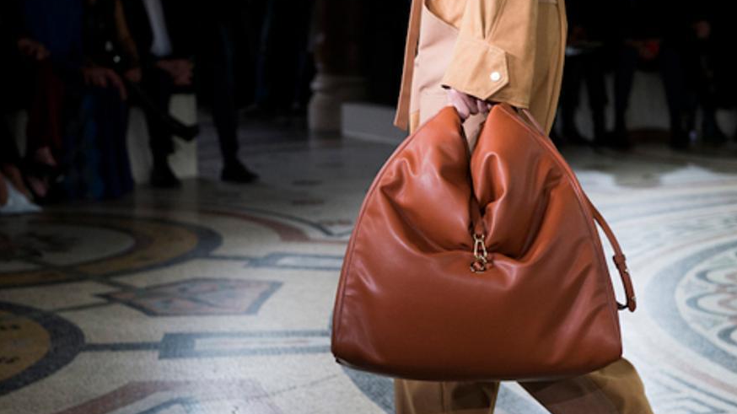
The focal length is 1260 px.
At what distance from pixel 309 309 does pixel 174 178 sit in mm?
3334

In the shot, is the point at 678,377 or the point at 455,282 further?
the point at 678,377

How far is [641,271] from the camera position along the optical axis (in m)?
4.51

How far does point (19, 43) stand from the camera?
634 centimetres

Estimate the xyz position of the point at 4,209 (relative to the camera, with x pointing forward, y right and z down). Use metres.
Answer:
(6.11, -1.77, 0.01)

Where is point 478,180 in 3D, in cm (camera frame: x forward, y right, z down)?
(180, 16, -4)

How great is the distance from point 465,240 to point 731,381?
5.18 ft

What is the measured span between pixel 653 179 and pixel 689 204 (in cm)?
96

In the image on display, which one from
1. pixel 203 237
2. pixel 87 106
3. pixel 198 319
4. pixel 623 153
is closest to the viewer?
pixel 198 319

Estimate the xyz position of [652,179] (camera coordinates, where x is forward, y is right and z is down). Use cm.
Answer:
(700, 156, -15)

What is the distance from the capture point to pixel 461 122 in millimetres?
1943

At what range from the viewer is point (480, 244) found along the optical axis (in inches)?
70.3

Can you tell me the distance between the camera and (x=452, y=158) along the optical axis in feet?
5.98

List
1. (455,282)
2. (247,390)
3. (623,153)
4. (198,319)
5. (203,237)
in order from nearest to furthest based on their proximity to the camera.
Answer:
(455,282) → (247,390) → (198,319) → (203,237) → (623,153)

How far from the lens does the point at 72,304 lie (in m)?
4.08

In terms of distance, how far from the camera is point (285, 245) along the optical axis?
203 inches

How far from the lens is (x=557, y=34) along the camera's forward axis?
2090 mm

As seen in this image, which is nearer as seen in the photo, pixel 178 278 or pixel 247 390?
pixel 247 390

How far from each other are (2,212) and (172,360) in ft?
9.91

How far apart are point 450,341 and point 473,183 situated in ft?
0.77

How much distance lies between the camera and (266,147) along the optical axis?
9280 mm

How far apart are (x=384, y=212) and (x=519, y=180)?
0.20 meters
